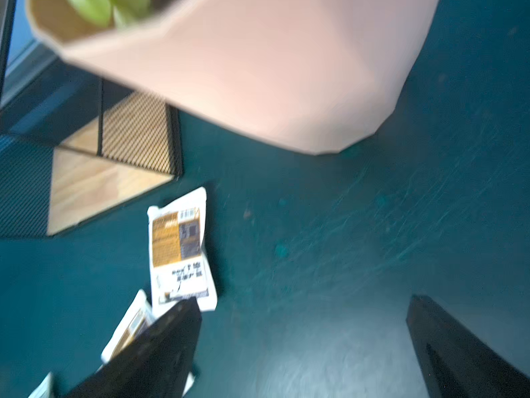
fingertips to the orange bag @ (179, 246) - 22 cm
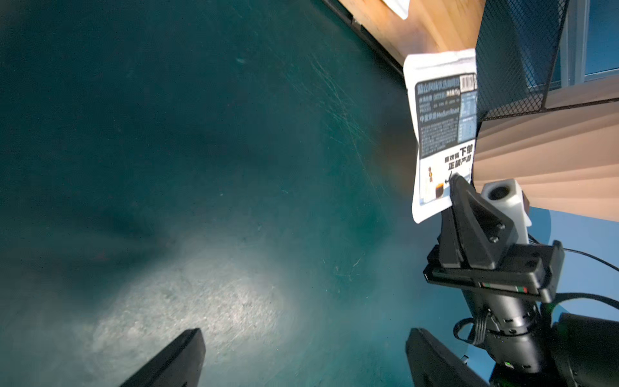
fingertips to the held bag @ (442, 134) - 17 cm
